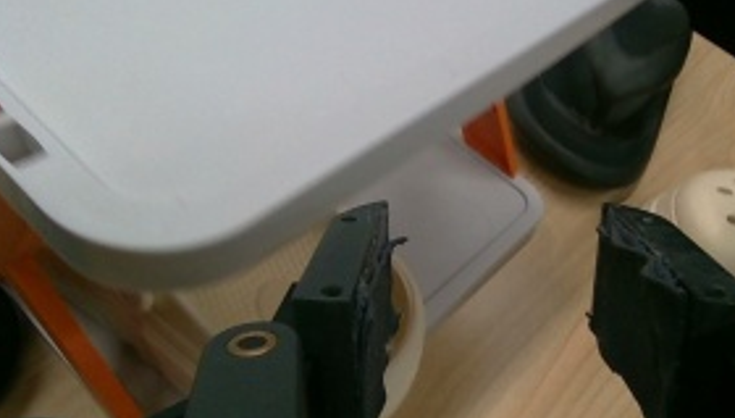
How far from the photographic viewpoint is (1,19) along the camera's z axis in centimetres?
11.9

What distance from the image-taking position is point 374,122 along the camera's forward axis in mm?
113

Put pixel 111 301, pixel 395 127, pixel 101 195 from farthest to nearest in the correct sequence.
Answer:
pixel 111 301 > pixel 395 127 > pixel 101 195

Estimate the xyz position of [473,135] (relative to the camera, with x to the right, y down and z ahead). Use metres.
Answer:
(0.065, -0.044, 0.343)

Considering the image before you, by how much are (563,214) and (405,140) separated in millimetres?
251

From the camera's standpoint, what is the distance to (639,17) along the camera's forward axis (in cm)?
38.0

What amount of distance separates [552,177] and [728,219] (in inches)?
4.54

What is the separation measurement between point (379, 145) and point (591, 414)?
21.3 centimetres

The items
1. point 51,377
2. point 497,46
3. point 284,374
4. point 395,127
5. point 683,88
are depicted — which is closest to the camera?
point 284,374

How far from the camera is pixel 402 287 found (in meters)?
0.22

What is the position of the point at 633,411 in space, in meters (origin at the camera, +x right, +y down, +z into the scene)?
(0.132, 0.100, 0.263)

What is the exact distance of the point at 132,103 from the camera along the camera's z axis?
11.0cm

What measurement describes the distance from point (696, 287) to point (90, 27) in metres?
0.12

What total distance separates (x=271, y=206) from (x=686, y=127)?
0.42 m

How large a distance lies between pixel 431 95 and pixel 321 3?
39 mm

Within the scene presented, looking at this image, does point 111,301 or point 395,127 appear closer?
point 395,127

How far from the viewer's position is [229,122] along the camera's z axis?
0.363 feet

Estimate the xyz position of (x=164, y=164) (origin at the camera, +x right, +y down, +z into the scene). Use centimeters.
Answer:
(-3.4, -0.7, 10.2)

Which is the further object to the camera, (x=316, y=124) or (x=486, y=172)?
(x=486, y=172)

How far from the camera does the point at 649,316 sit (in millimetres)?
79

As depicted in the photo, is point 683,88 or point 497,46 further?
point 683,88

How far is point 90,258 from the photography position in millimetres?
92

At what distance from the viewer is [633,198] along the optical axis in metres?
0.36
